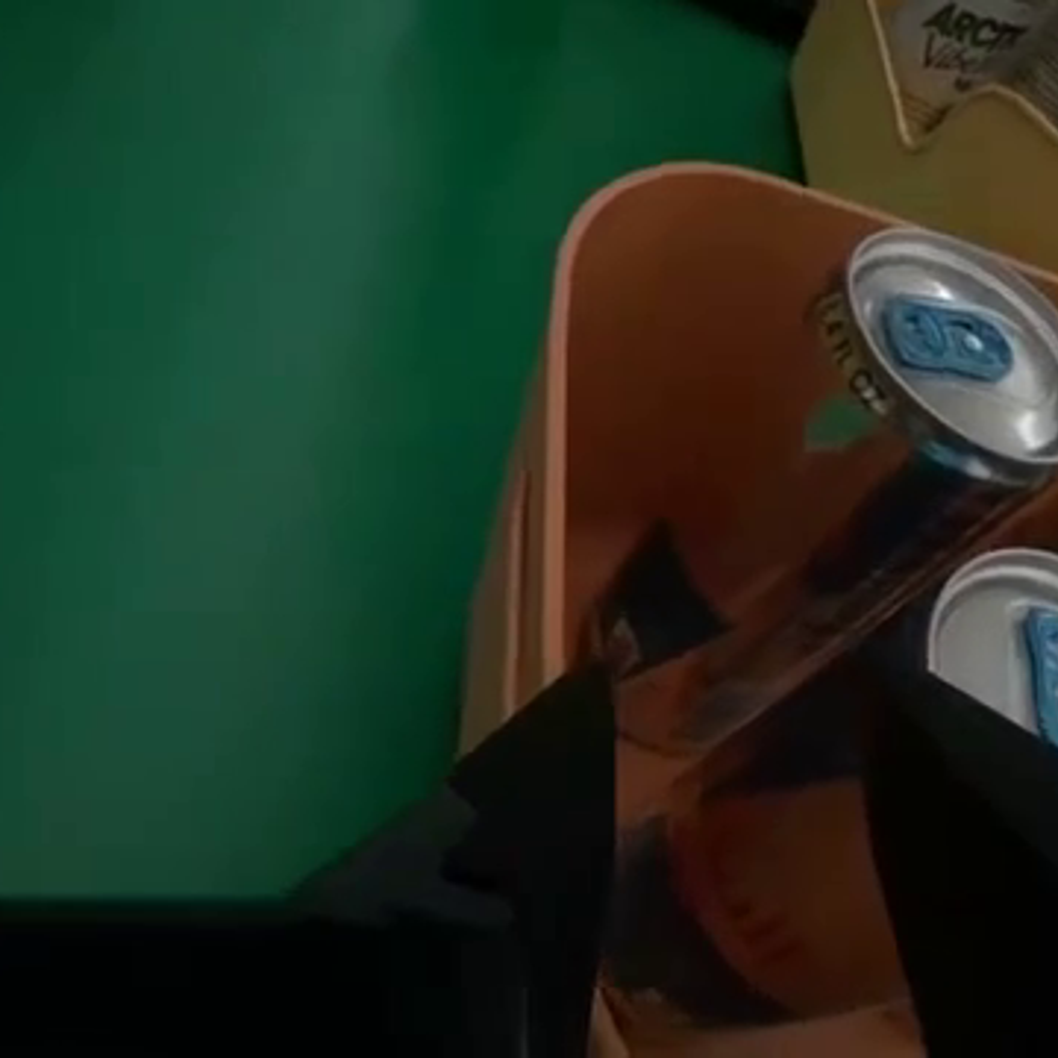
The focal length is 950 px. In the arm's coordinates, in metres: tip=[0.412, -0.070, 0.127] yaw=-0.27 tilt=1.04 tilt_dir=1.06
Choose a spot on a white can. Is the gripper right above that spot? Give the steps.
White can: at (944, 54)
Spot straight below the gripper: (448, 948)
Offset right in the picture ≈ 0.151 m
Offset up in the picture ≈ 0.347 m
Picture right, in the arm's axes = (cos(yaw), sin(yaw)) = (cos(-0.27), sin(-0.27)) = (0.964, -0.267)
Picture up, in the arm's axes = (-sin(yaw), cos(yaw)) = (0.267, 0.964)
Move = offset right * picture right + offset up * picture up = 0.151 * (0.964, -0.267) + 0.347 * (0.267, 0.964) = (0.238, 0.294) m
New position = tip + move = (0.412, -0.070) + (0.238, 0.294) = (0.650, 0.224) m
Length of the move = sqrt(0.238^2 + 0.294^2) = 0.378 m
Lined up (within 0.02 m)? 0.378 >= 0.02, so no
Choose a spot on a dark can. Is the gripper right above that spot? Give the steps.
Dark can: at (971, 395)
Spot straight below the gripper: (448, 948)
Offset right in the picture ≈ 0.049 m
Offset up in the picture ≈ 0.062 m
Picture right, in the arm's axes = (cos(yaw), sin(yaw)) = (cos(-0.27), sin(-0.27)) = (0.964, -0.267)
Picture up, in the arm's axes = (-sin(yaw), cos(yaw)) = (0.267, 0.964)
Move = offset right * picture right + offset up * picture up = 0.049 * (0.964, -0.267) + 0.062 * (0.267, 0.964) = (0.064, 0.047) m
New position = tip + move = (0.412, -0.070) + (0.064, 0.047) = (0.476, -0.023) m
Length of the move = sqrt(0.064^2 + 0.047^2) = 0.079 m
Lined up (within 0.02 m)? 0.079 >= 0.02, so no
